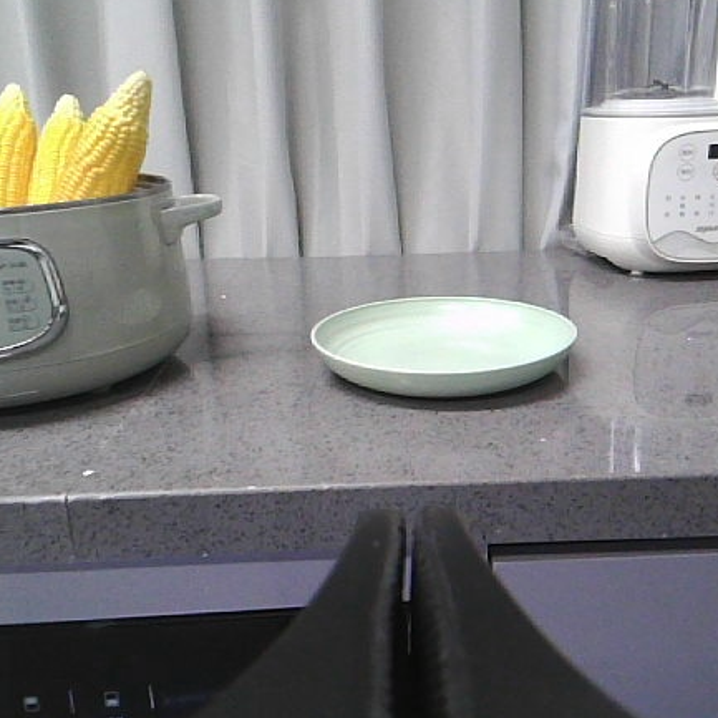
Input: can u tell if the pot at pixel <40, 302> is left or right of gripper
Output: left
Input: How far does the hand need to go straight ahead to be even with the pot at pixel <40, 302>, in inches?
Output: approx. 15.0 inches
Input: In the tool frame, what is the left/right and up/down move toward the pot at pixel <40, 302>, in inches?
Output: left 8.7 inches / down 2.9 inches
